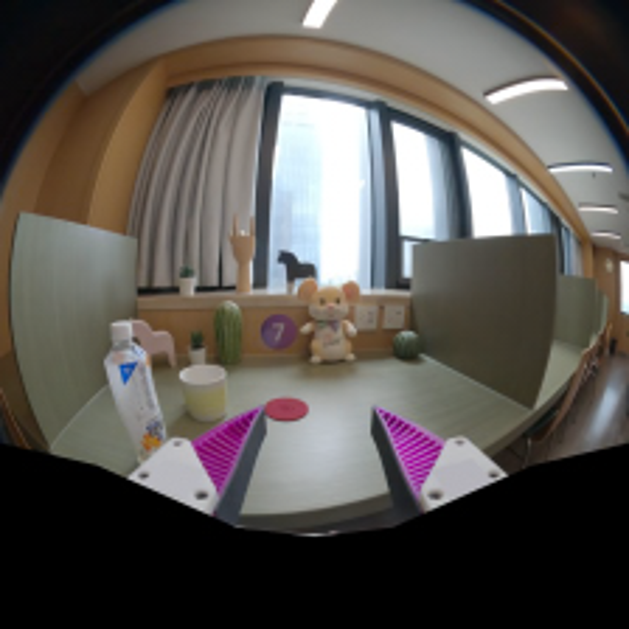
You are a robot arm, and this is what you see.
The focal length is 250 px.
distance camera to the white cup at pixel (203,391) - 38 cm
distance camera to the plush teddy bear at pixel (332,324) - 74 cm
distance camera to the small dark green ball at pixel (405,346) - 76 cm
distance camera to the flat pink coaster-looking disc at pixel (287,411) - 46 cm
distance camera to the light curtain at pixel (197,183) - 90 cm
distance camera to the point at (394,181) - 136 cm
